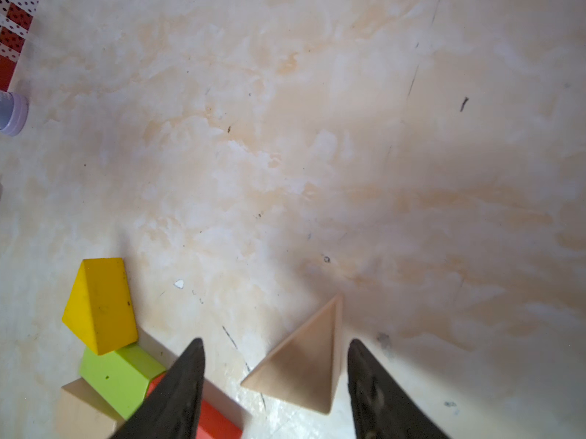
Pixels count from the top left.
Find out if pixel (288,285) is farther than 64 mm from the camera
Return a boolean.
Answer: True
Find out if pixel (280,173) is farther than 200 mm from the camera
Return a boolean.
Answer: False
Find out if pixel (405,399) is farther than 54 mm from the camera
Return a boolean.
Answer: True
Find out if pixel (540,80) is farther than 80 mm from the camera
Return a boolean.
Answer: True
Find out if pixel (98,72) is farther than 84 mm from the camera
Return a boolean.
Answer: True
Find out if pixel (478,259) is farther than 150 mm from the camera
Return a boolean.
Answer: False
